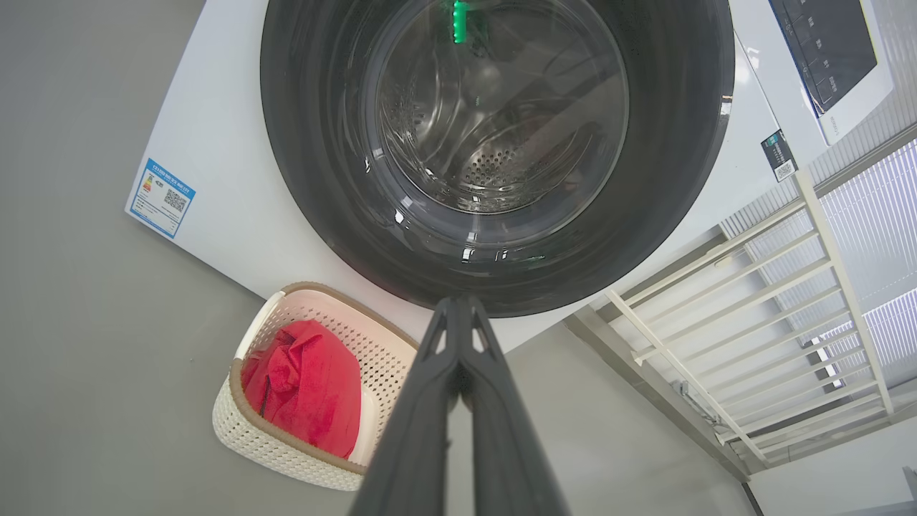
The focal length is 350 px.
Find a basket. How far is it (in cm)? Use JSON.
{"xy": [383, 348], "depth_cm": 62.4}
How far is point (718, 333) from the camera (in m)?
1.68
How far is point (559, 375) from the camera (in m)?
1.36
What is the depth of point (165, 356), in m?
0.47
